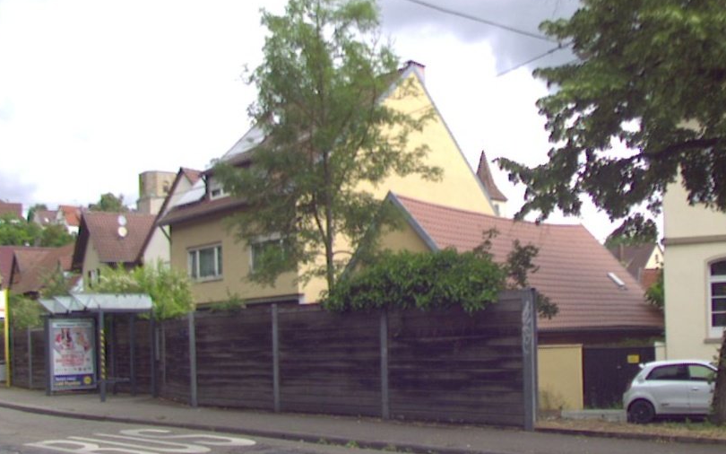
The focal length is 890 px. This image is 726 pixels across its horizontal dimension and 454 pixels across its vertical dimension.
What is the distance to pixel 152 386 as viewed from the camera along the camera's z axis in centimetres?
2302

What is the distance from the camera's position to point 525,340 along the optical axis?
1313cm

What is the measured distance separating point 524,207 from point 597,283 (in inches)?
858

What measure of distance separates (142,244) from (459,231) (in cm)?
3314

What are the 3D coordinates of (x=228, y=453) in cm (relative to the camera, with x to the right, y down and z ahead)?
(-197, 320, 1279)

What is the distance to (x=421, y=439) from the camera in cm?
1274

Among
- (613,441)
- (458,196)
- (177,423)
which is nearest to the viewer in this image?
(613,441)

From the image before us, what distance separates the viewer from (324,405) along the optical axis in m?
16.3

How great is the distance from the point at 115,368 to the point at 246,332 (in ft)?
29.6

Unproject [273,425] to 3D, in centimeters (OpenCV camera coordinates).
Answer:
(-155, 333, 1519)

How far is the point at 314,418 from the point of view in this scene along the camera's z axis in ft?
53.2

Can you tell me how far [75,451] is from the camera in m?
13.9

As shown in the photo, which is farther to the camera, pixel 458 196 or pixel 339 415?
pixel 458 196

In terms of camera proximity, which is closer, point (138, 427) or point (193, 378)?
point (138, 427)

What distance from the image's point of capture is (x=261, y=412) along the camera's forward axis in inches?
695

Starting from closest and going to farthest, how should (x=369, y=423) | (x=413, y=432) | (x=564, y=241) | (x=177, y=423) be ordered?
1. (x=413, y=432)
2. (x=369, y=423)
3. (x=177, y=423)
4. (x=564, y=241)

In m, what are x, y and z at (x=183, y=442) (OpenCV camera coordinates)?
(-2.94, 3.41, 14.31)

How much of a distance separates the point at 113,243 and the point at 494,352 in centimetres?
4788

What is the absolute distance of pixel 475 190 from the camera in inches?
1619

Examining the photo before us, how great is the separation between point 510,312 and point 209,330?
8.08 metres

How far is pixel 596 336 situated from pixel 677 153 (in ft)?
54.7

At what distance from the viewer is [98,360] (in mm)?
26840

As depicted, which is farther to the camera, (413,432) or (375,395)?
(375,395)
